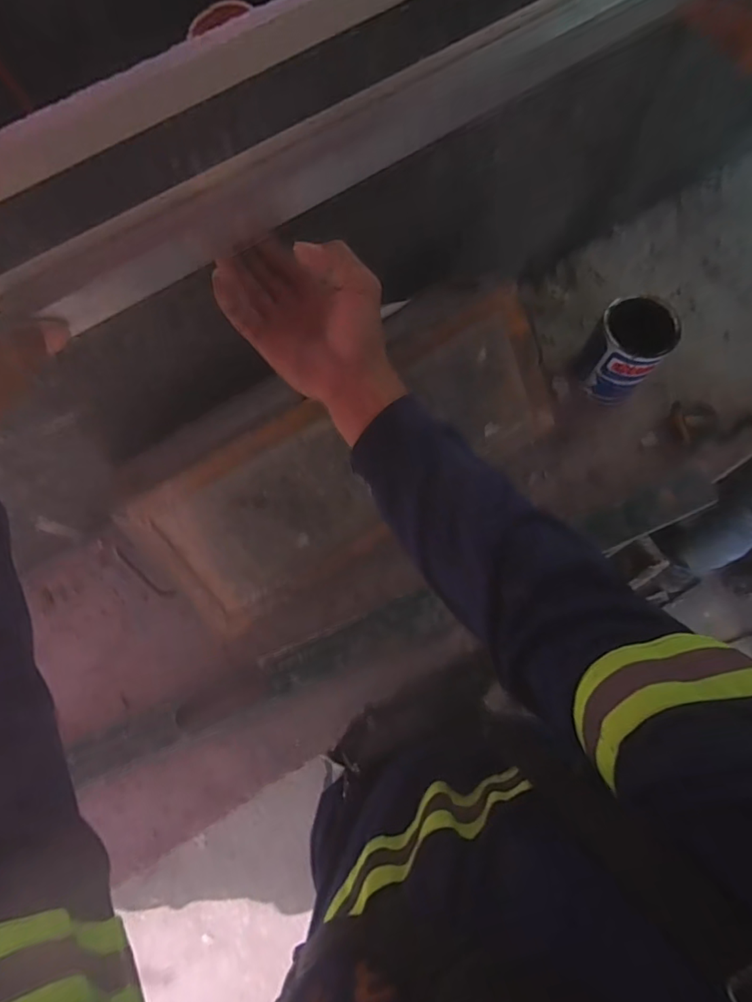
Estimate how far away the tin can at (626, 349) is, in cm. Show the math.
Endpoints: (665, 303), (582, 389)
Real size: about 17.1 cm
Size in the image = sqrt((665 - 582)^2 + (389 - 303)^2) = 120 px
Focal length: about 530 px
Depth = focal length * real size / size in the image = 530 * 17.1 / 120 = 75.5 cm
